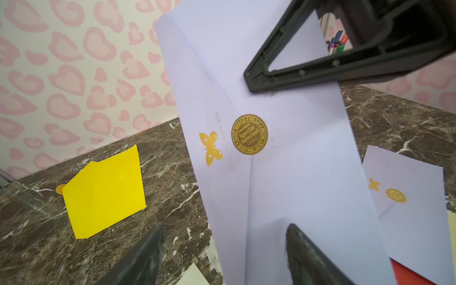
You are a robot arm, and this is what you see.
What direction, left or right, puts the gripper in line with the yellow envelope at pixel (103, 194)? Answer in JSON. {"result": "left"}
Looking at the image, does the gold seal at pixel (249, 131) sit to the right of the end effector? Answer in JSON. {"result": true}
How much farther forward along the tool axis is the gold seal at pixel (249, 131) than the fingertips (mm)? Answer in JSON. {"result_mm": 36}
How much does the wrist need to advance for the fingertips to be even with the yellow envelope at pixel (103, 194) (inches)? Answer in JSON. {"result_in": 8.4}
